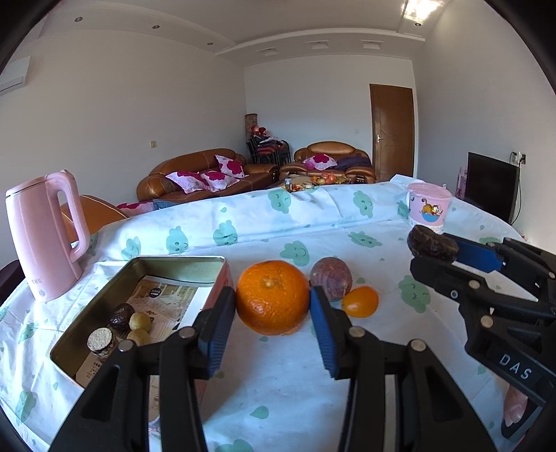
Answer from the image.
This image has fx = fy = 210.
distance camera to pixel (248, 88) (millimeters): 3763
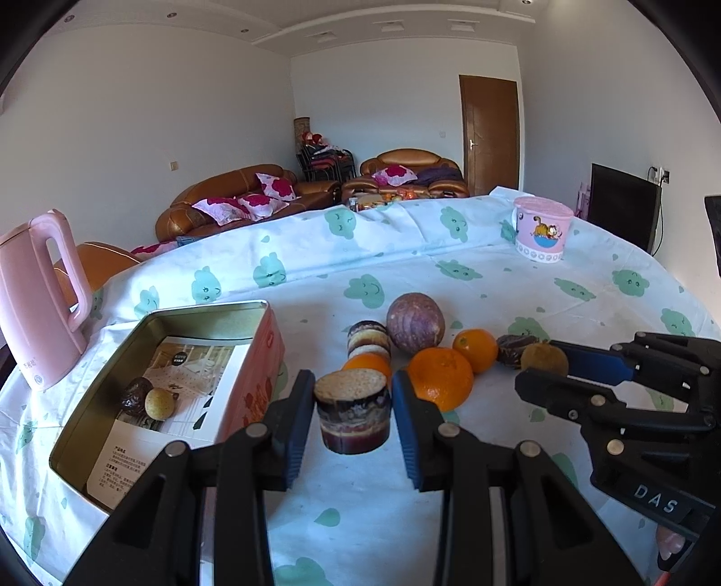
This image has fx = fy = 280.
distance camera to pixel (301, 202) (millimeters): 2660
